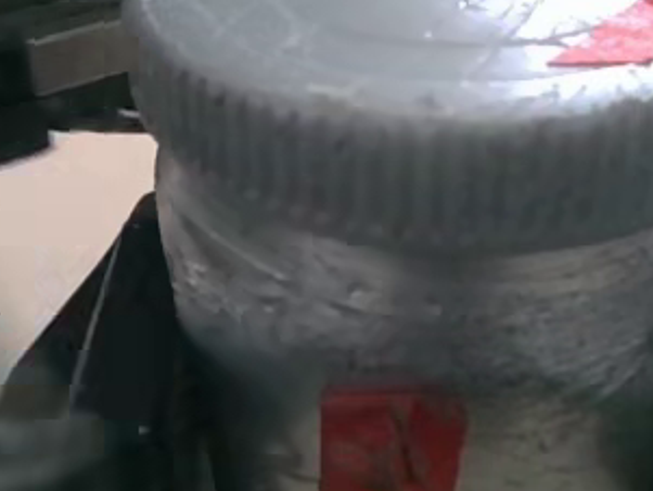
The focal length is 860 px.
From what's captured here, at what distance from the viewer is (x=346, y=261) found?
0.056m

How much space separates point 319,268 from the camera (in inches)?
2.23

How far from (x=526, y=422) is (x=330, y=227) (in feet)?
0.066

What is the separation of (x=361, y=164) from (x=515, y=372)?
0.018 m

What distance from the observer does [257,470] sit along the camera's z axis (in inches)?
2.77

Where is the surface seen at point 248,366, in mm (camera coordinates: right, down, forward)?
(-6, 9, 64)

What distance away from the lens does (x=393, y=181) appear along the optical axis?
52 mm

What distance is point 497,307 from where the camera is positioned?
56 millimetres

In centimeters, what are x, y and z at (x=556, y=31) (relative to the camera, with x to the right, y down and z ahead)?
(1.5, -1.4, 5.6)

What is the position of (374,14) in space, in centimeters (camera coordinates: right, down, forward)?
(0.3, -1.6, 5.7)

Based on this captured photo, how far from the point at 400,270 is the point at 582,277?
0.012 m

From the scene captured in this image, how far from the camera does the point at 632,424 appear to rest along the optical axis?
0.065 meters

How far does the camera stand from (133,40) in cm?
6.0

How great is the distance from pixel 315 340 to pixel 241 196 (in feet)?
0.036

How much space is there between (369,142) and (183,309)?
0.025 m

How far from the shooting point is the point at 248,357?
6.3 cm

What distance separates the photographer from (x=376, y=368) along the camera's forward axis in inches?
2.31
